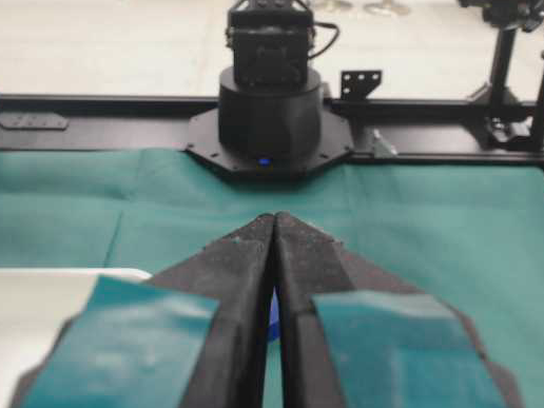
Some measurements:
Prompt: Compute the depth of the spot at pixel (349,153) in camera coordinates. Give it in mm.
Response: 819 millimeters

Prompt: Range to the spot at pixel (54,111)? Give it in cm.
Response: 96.6 centimeters

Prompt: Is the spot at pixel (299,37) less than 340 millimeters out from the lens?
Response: Nope

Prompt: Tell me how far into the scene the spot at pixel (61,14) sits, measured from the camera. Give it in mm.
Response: 3795 millimeters

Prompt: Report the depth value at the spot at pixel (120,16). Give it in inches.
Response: 148.4 inches

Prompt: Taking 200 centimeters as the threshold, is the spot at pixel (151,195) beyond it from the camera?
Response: Nope

